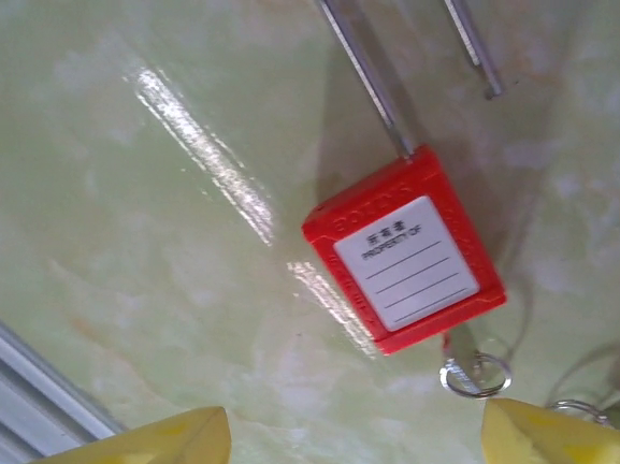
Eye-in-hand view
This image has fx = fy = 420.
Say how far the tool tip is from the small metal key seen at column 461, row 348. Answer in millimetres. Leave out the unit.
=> 61
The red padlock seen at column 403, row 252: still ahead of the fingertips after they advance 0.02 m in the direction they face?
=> Yep
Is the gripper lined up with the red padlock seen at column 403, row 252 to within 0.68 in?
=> Nope
